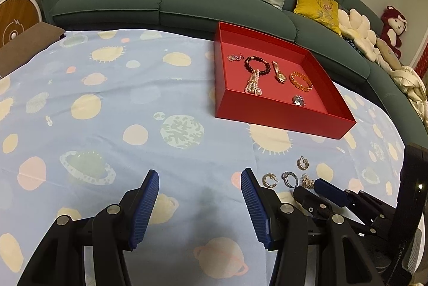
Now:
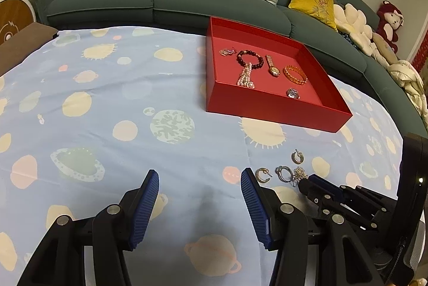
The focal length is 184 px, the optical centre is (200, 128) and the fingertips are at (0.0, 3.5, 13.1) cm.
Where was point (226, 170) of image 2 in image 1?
[234, 176]
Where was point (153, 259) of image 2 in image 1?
[157, 261]
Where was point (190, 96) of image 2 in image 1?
[199, 102]
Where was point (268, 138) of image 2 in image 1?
[275, 144]
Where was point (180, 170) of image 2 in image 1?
[189, 174]
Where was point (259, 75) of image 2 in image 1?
[266, 82]
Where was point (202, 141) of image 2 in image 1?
[211, 147]
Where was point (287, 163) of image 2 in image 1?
[293, 169]
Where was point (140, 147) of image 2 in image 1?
[150, 152]
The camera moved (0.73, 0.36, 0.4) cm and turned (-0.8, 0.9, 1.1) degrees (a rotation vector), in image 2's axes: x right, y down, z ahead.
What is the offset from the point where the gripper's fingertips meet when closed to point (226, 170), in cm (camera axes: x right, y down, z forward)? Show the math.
Same point in image 1: (234, 176)
Lens distortion: small
Corrected for the turn = (234, 176) rotated by (0.8, -0.9, -1.1) degrees = (232, 173)
Shift in x = 232 - 226 = 6 px, too small to triangulate
Depth: about 18.8 cm
Right of the camera = (x - centre x) * depth / focal length = (226 - 200) * 18.8 / 184 = 2.7 cm
Down from the camera = (y - centre y) * depth / focal length = (170 - 128) * 18.8 / 184 = 4.3 cm
From the fingertips = (right, down, depth) - fingertips = (2.7, 4.3, 18.8) - (0.0, 3.5, 13.1) = (2.7, 0.8, 5.7) cm
Between the fingers? no
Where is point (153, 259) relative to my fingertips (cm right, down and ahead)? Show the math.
Same point in image 1: (157, 261)
Lens distortion: too large to triangulate
Depth: about 12.2 cm
Right of the camera: about -4.0 cm
Down from the camera: about 11.0 cm
From the fingertips = (right, down, depth) - fingertips = (-4.0, 11.0, 12.2) - (0.0, 3.5, 13.1) = (-4.0, 7.5, -0.9) cm
Between the fingers? no
